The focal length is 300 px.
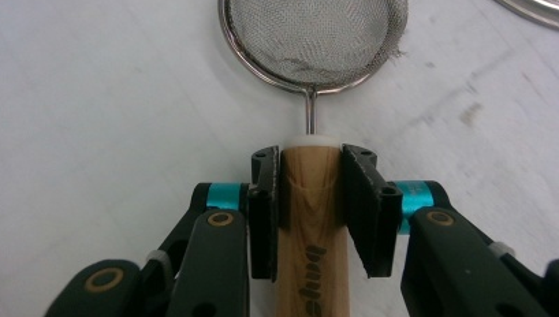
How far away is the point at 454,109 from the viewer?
0.386ft

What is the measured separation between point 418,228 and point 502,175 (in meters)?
0.075

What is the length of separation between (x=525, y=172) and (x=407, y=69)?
61 millimetres

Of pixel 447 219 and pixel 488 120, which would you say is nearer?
pixel 447 219

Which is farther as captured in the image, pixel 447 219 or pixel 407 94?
pixel 407 94

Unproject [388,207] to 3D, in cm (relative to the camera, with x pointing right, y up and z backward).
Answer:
(2.5, -1.1, -6.8)

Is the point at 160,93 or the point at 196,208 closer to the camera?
the point at 196,208

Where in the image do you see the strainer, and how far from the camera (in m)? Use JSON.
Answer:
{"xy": [313, 37], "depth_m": 0.102}

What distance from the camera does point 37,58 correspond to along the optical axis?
0.119 m

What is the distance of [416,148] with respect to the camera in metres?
0.116

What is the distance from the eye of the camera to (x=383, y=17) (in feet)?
0.367

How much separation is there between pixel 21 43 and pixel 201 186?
10.7 cm

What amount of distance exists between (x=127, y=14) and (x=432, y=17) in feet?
0.412

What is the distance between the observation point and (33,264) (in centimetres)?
11.0

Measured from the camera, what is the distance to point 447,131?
0.117 metres

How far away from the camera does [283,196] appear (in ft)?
0.289

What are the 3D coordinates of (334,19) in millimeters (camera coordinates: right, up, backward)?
(19, 48, -103)

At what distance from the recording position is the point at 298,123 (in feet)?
0.383
